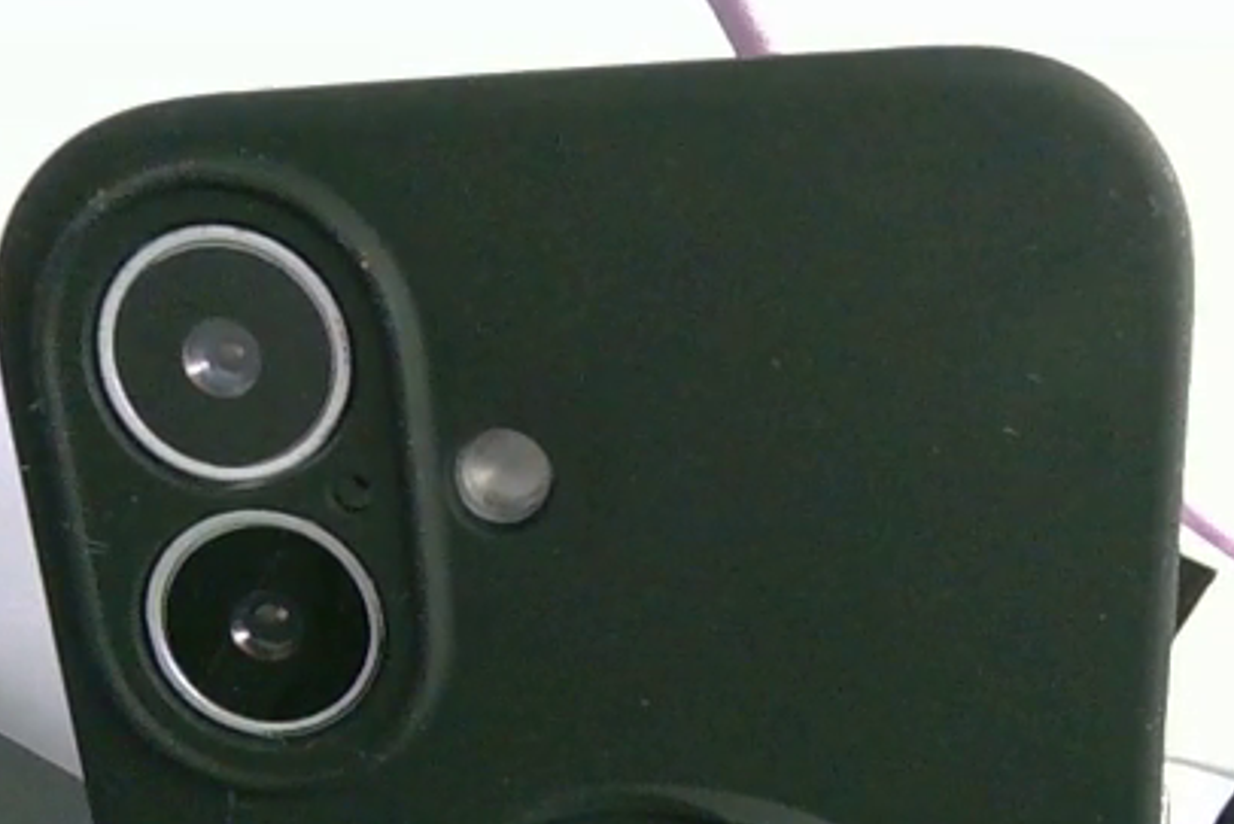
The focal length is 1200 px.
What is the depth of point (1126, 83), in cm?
60.1
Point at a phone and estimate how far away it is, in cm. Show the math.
Pixel: (606, 500)
Edge pixels: (59, 647), (1165, 647)
Size in pixels = 1165 - 59 = 1106 px
True size ≈ 7.9 cm
Distance = focal length * true size / size in pixels = 1200 * 7.9 / 1106 = 8.6 cm
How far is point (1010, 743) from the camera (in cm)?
8.5
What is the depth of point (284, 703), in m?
0.086
